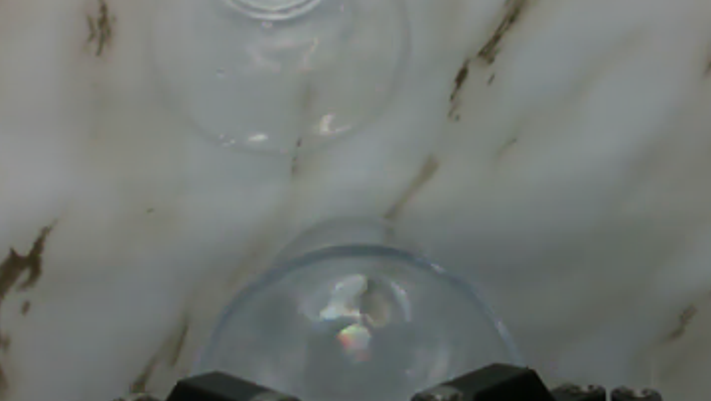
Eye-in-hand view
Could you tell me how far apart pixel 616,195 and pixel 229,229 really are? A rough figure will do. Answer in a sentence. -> I'd say 17 cm.
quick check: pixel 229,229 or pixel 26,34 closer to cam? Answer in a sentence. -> Pixel 26,34 is closest.
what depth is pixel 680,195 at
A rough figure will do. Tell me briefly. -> Approximately 41 cm.
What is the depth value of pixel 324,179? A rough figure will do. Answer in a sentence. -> The camera is 39 cm from pixel 324,179.
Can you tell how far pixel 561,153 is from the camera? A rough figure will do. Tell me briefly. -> 39 cm from the camera.
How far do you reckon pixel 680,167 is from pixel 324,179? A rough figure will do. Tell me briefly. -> Straight line: 16 cm.
